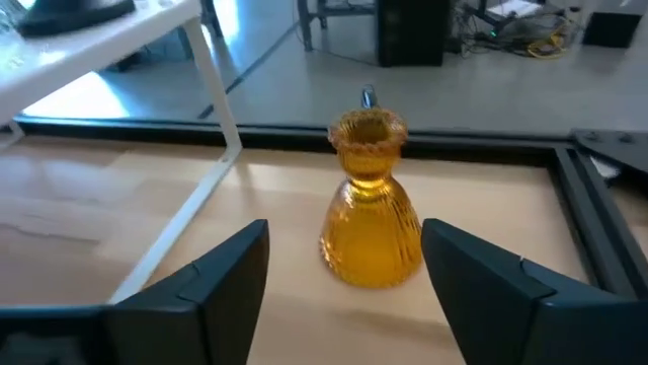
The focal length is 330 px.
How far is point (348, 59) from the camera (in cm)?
262.8
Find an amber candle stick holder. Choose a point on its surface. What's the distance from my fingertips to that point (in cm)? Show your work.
Where the fingertips would meet: at (356, 239), depth ≈ 10.9 cm
Amber candle stick holder: at (370, 203), depth ≈ 18.3 cm
Ahead = object depth − fingertip depth = 18.3 − 10.9 = 7.4 cm
Right of the fingertips ≈ 1.5 cm
Down from the fingertips ≈ -0.7 cm
Distance = √(ahead² + right² + down²) = √(7.4² + 1.5² + (-0.7)²) = 7.6 cm
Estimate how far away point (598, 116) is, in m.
1.670
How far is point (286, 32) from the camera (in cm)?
338.0
